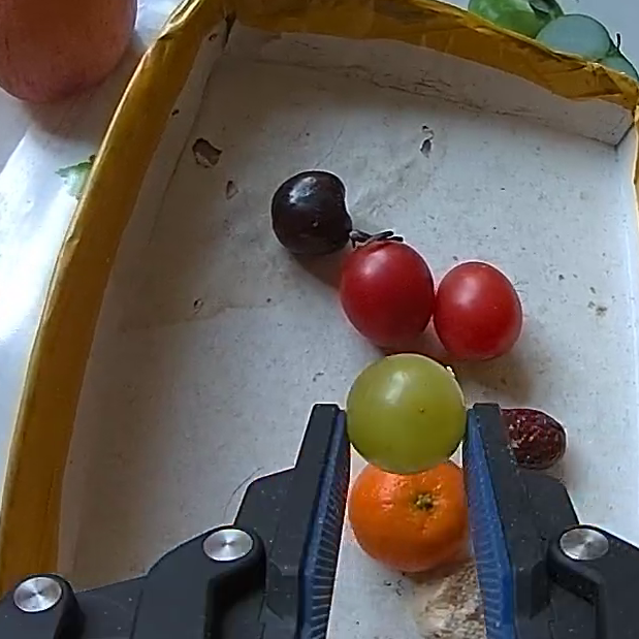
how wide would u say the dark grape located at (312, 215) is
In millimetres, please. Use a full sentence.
From the image, the width of the dark grape located at (312, 215) is estimated at 25 mm.
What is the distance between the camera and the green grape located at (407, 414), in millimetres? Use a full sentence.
The distance between the lens and the green grape located at (407, 414) is 112 mm.
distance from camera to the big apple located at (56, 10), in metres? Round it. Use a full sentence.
In this image, the depth of the big apple located at (56, 10) is roughly 0.19 m.
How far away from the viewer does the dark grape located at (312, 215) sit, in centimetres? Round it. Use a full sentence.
Looking through the camera, the dark grape located at (312, 215) is about 20 cm away.
